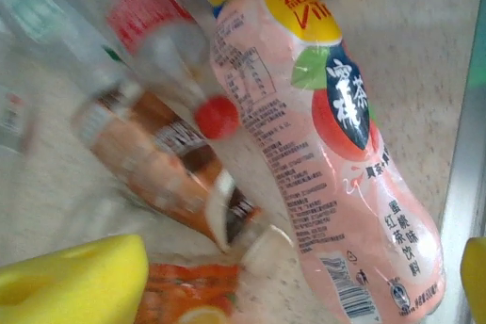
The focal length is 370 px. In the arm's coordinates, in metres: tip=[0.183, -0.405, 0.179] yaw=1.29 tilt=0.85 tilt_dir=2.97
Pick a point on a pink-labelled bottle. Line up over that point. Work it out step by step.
Pink-labelled bottle: at (324, 151)
Spot straight below the gripper: (325, 260)
Gap right in the image ≈ 0.003 m
Gap up in the image ≈ 0.045 m
Image right, in the arm's axes = (cos(yaw), sin(yaw)) = (cos(1.29), sin(1.29)) = (0.277, 0.961)
Image up, in the arm's axes = (-sin(yaw), cos(yaw)) = (-0.961, 0.277)
Move = gap right × image right + gap up × image up = 0.003 × (0.277, 0.961) + 0.045 × (-0.961, 0.277) = (-0.042, 0.015) m
New position = tip + move = (0.183, -0.405) + (-0.042, 0.015) = (0.141, -0.390) m
Length of the move = √((-0.042)² + 0.015²) = 0.045 m
Lined up before moving (within 0.02 m)? 0.045 ≥ 0.02, so no
